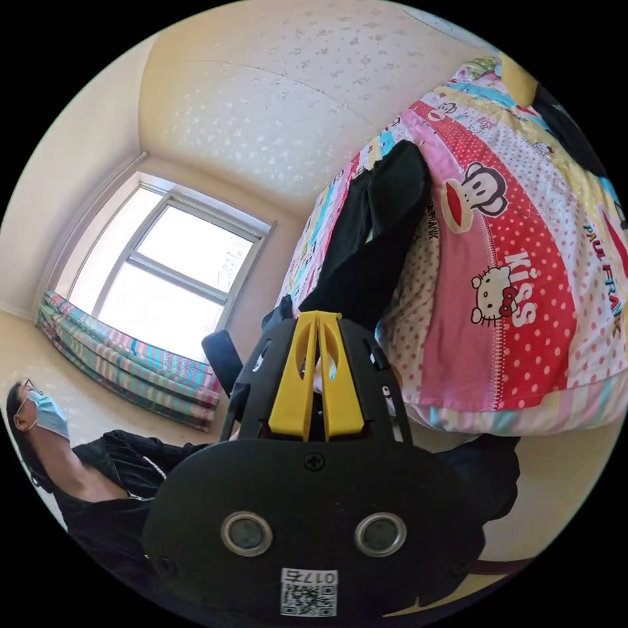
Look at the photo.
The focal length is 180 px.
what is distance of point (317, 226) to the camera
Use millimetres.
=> The depth is 1270 millimetres.
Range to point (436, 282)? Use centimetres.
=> 28.5 centimetres.
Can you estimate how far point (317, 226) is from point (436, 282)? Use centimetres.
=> Around 118.7 centimetres, point to point.
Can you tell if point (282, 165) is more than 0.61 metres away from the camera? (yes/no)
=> Yes
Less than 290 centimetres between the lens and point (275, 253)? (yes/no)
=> Yes
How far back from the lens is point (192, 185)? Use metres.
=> Roughly 1.523 metres.
